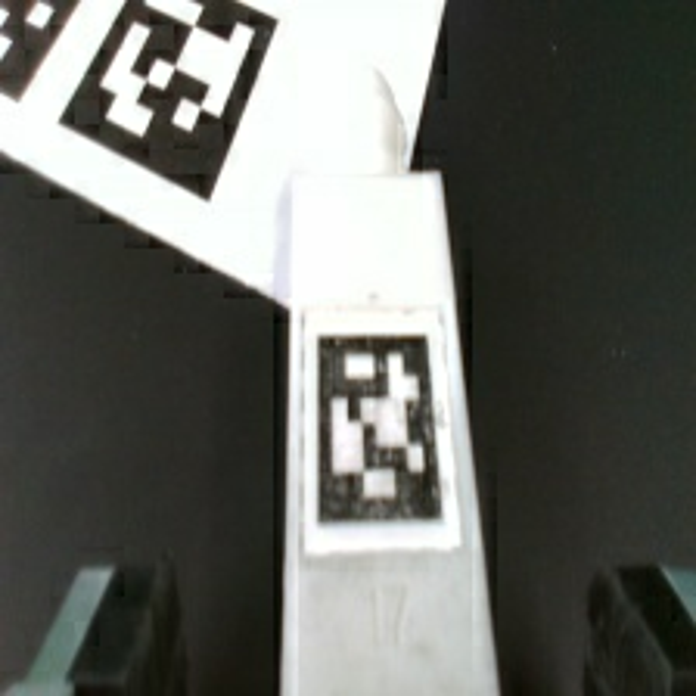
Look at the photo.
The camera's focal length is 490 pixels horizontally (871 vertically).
Question: Tell me the distance from the viewpoint to pixel (x=508, y=91). Measure in inches. Just the number.
Answer: 6.3

Question: Pixel (x=349, y=657) — depth? Measure in inches. Just the number.
Answer: 2.7

Question: Which one's nearer, pixel (x=389, y=340) or pixel (x=259, y=119)?
Answer: pixel (x=389, y=340)

Question: What's the distance to pixel (x=650, y=442) from the camera position? Measure in inches. Just the number.
Answer: 4.7

